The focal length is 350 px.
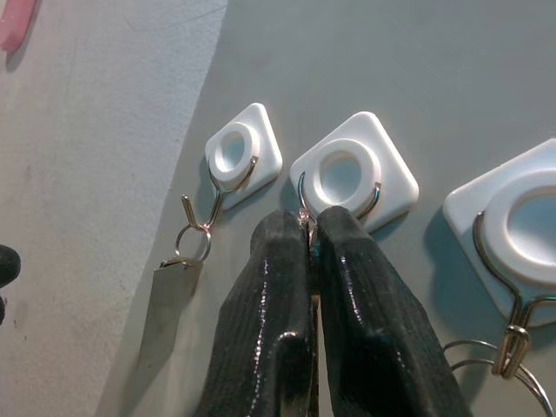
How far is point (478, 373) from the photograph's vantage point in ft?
0.309

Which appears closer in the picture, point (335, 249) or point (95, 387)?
point (335, 249)

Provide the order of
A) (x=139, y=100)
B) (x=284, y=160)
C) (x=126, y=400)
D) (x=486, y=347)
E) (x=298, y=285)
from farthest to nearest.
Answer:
1. (x=139, y=100)
2. (x=126, y=400)
3. (x=284, y=160)
4. (x=486, y=347)
5. (x=298, y=285)

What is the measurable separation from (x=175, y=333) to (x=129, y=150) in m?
0.133

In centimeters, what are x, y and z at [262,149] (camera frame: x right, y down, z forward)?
(-0.7, -2.4, 15.3)

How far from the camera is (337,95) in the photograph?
142mm

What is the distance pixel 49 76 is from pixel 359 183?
1.285ft

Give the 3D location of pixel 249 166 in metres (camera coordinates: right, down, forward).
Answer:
(-0.012, -0.016, 0.151)

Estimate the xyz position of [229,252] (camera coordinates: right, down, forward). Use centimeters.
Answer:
(-2.3, 2.2, 16.2)

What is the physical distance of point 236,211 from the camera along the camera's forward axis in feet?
0.531

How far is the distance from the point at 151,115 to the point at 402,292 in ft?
0.696

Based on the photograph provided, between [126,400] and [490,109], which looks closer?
[490,109]

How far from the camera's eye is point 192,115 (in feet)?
0.667

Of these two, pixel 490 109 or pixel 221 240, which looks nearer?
pixel 490 109

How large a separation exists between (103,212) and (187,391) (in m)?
0.144

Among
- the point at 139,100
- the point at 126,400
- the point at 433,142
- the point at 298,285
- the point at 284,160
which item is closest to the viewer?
the point at 298,285

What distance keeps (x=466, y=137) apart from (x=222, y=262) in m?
0.111

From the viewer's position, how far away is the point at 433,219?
0.109 metres

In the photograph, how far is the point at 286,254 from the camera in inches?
2.90

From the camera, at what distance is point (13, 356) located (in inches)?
12.61

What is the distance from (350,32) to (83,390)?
264mm

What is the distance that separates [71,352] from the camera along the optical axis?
0.250 meters

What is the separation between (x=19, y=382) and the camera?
30.2cm
